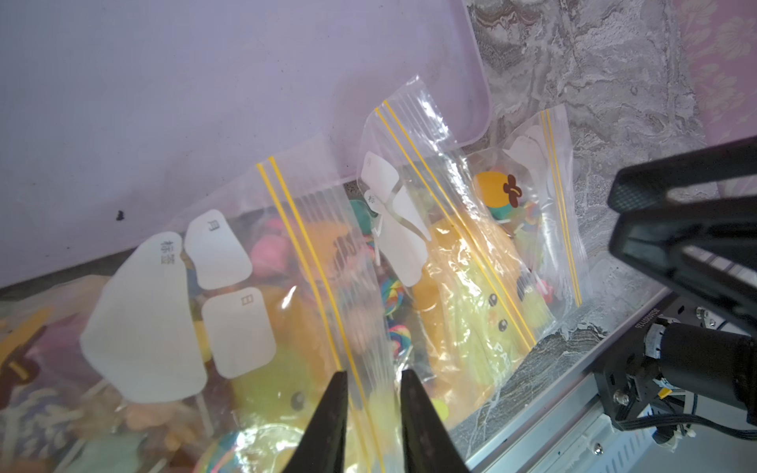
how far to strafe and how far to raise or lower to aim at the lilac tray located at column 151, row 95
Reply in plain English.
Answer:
Pointing the fingers straight at the lilac tray located at column 151, row 95 calls for a shift of 12.3 cm to the left and 8.5 cm up.
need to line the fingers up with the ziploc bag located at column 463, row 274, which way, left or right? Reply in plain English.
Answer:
Relative to the gripper, the ziploc bag located at column 463, row 274 is on the right.
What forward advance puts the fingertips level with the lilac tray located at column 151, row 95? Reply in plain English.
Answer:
The forward offset of the lilac tray located at column 151, row 95 from the gripper's fingertips along the gripper's pointing direction is 9.9 cm.
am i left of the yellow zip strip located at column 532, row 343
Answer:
Yes
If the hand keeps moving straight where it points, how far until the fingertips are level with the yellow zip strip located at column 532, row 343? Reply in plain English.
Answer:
For the fingertips to be even with the yellow zip strip located at column 532, row 343, the arm must advance 6.9 cm.
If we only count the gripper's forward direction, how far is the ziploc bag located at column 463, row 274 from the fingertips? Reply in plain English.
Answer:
Measured along the approach axis, the fingertips are short of the ziploc bag located at column 463, row 274 by 6.8 cm.
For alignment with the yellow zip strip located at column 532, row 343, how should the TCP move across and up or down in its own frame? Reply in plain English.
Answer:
To line the gripper up with the yellow zip strip located at column 532, row 343 in its own frame, it should move 10.9 cm to the right and 6.0 cm down.
